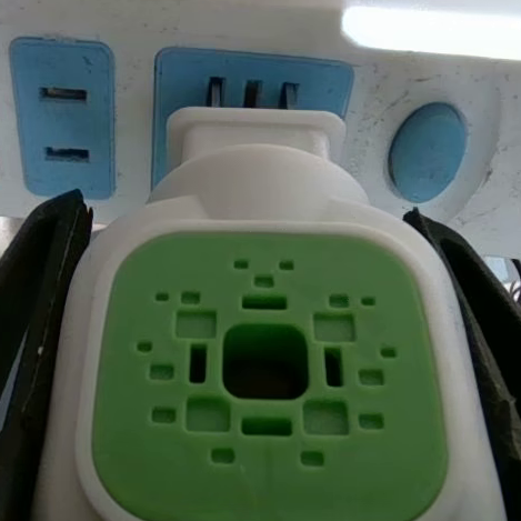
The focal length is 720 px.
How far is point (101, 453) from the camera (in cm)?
8.0
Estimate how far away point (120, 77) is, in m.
0.138
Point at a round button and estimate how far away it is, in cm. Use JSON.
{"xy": [424, 156], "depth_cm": 14.4}
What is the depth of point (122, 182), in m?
0.154
